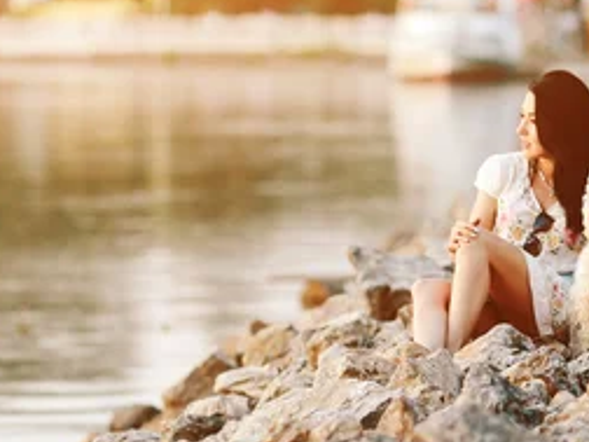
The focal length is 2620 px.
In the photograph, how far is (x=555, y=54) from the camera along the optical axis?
7557cm

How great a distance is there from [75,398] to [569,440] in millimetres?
6210

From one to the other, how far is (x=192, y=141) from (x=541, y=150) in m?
27.6

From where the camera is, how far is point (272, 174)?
29191 mm

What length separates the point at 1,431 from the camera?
1150 centimetres

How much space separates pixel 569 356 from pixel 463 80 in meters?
57.1

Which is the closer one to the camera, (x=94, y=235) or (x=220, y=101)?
(x=94, y=235)

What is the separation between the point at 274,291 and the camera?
17.4 metres

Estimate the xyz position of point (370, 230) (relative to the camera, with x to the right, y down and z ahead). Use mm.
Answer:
(644, 79, 22228)

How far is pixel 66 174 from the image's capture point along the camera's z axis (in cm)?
2927

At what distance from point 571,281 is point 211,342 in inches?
235

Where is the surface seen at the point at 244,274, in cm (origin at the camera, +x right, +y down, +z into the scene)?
(-35, 38, 1843)

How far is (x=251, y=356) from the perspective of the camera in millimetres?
12335

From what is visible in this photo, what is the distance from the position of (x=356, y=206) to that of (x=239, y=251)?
15.1ft

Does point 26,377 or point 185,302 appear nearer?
point 26,377

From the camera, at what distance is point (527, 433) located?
6.47 m

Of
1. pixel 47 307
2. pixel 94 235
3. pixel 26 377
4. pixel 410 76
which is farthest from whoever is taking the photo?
pixel 410 76

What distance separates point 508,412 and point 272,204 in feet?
57.3

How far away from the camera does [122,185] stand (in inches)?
1081

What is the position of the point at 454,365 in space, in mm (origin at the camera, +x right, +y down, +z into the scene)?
(482, 437, 7903)

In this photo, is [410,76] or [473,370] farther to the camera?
[410,76]

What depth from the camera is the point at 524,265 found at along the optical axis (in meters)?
8.78

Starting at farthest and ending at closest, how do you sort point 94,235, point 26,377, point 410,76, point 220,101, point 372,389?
point 410,76 → point 220,101 → point 94,235 → point 26,377 → point 372,389
